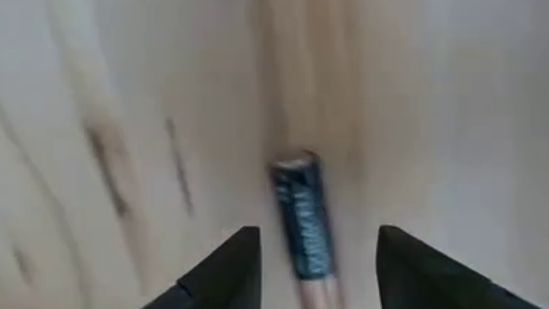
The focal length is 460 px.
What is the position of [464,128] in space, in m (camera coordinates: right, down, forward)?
(0.050, -0.007, 0.120)

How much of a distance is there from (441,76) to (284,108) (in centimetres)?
4.1

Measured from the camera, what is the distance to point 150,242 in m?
0.133

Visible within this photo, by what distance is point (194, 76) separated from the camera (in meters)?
0.118

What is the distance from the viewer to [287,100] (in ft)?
0.391

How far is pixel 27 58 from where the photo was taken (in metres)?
0.117

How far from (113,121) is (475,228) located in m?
0.105

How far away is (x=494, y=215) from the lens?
0.128 meters

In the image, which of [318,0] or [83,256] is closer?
[318,0]

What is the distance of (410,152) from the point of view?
0.403 ft

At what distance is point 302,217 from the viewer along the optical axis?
12.2cm

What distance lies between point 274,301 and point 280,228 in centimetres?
2.5

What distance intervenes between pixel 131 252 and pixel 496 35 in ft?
0.378

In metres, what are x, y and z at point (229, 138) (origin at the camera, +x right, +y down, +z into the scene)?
(-0.012, -0.004, 0.123)

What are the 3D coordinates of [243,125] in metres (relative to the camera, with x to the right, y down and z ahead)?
(-0.008, -0.007, 0.122)

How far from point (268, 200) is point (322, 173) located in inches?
0.66

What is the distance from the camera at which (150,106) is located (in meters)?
0.120

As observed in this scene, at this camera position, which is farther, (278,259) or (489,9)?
(278,259)

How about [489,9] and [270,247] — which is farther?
[270,247]

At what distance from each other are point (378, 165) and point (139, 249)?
73 mm

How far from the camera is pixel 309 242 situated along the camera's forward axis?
124 mm
